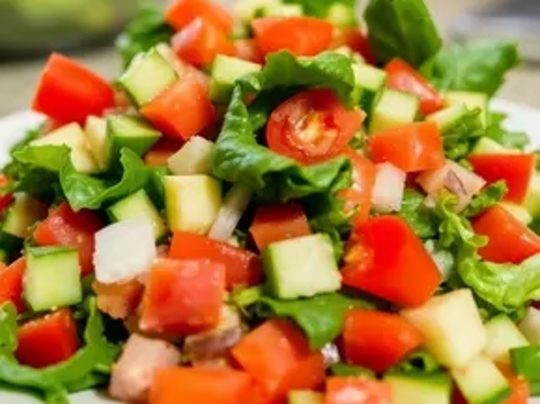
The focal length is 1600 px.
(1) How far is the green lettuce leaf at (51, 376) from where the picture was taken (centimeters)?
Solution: That's 45.6 centimeters.
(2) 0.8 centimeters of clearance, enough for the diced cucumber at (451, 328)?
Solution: No.
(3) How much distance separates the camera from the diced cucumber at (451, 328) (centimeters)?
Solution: The diced cucumber at (451, 328) sits about 46.2 centimeters away.
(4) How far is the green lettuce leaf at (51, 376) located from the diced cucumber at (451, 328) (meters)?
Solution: Straight line: 0.115 meters.
